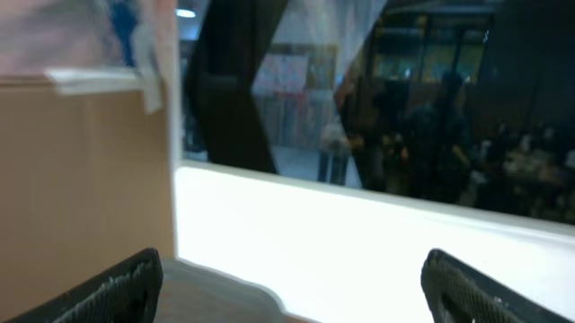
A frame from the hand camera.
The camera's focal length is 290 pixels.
| distance between the surface at (184,134) and the surface at (376,224) | 57cm |
| camera range to the surface at (53,155) | 51cm |
| line length the surface at (407,98) to the surface at (319,61) | 22cm |
| distance from the surface at (397,220) to the surface at (53,155) | 68cm |
| camera range to the surface at (376,224) | 66cm |
| depth reading for the surface at (397,220) | 64cm |
